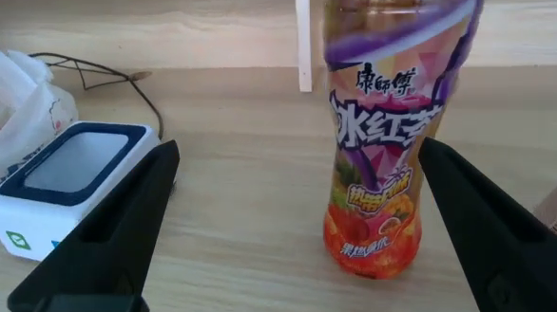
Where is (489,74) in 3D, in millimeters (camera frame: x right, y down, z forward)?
(309, -119, 449)

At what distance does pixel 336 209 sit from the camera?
19.4cm

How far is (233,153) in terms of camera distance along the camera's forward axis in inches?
14.28

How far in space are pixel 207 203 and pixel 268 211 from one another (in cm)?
6.2

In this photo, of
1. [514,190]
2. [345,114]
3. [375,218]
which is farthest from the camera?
[514,190]

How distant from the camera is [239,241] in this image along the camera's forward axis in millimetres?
256

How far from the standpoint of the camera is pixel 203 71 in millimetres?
597

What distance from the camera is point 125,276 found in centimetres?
7.8

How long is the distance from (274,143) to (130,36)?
1.444ft

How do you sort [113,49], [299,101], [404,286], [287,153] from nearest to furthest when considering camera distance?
[404,286]
[287,153]
[299,101]
[113,49]

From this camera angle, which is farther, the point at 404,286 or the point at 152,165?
the point at 404,286

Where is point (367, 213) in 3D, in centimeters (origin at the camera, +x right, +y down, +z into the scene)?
(5.0, 3.3, 17.3)

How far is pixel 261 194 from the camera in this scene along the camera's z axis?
11.79 inches

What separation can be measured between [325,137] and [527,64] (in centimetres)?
34.5

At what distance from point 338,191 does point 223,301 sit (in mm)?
116

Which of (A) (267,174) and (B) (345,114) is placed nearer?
(B) (345,114)

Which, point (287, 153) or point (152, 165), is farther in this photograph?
point (287, 153)

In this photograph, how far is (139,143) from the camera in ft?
0.860

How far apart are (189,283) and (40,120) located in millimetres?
296

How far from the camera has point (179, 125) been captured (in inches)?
17.06

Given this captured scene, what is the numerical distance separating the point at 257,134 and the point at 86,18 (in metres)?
0.486

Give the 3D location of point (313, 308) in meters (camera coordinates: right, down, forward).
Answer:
(0.023, 0.103, 0.205)

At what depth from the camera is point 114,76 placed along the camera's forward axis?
24.87 inches
